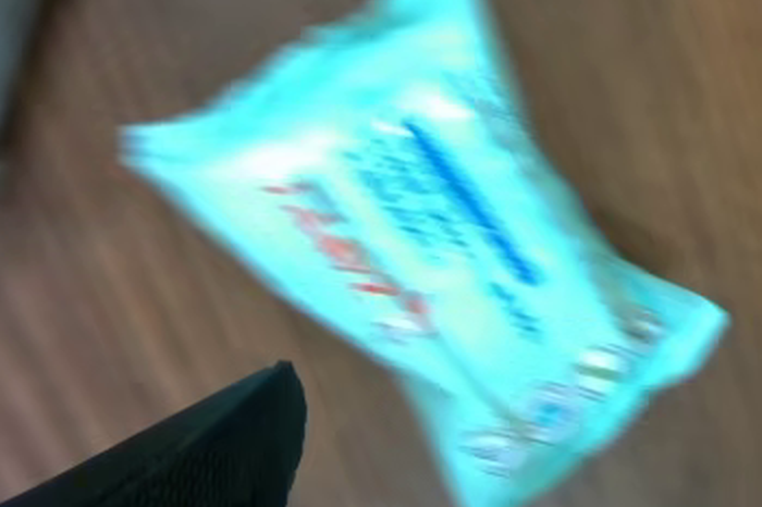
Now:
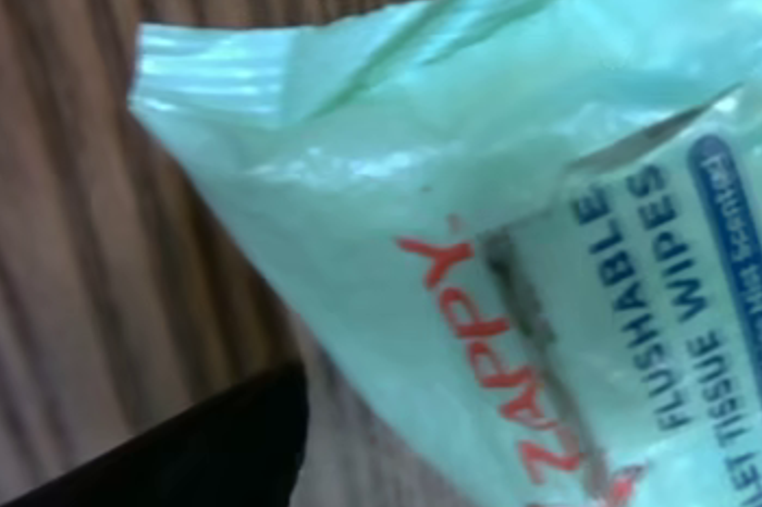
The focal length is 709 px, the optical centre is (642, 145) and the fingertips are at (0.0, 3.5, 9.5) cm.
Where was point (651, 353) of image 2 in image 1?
[407, 223]
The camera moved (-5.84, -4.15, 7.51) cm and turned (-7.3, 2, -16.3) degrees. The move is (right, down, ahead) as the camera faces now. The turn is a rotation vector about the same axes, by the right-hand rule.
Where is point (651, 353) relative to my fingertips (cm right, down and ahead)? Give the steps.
Same point in image 1: (407, 223)
Lens distortion: small
Without the rotation = (407, 223) rotated by (7.3, -2, 16.3) degrees = (380, 61)
Shift in y = 61 - 353 = -292 px
Pixels from centre = 61 - 145 = -84 px
Depth = (focal length · move down - pixels from centre · move ahead) / shift = (709 · (-4.15) - (-84) · 7.51) / (-292) = (-2942.35 - (-630.84)) / (-292) = -2311.51 / (-292) = 7.9 cm
Right of the camera = (x - centre x) · depth / focal length = (651 - 642) · 7.9 / 709 = 0.1 cm
Down from the camera = (y - centre y) · depth / focal length = (353 - 145) · 7.9 / 709 = 2.3 cm
From the fingertips = (right, down, depth) - fingertips = (0.1, 2.3, 7.9) - (0.0, 3.5, 9.5) = (0.1, -1.2, -1.6) cm
Between the fingers? maybe
